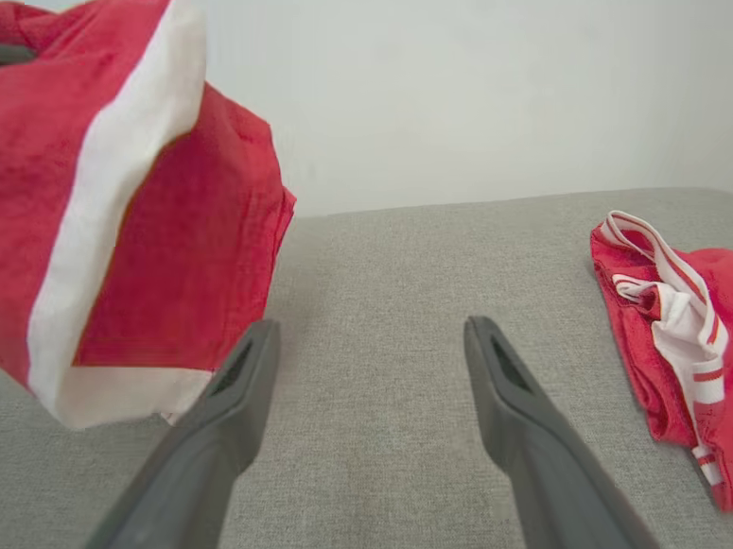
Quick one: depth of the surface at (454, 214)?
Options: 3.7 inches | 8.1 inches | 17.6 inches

17.6 inches

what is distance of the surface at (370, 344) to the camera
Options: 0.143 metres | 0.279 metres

0.279 metres

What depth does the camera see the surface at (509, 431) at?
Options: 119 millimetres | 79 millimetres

79 millimetres

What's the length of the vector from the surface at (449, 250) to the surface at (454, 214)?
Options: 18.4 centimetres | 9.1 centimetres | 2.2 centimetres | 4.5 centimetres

9.1 centimetres

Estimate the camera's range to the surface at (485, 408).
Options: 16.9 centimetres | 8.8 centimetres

8.8 centimetres

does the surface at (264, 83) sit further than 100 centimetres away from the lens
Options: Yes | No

No

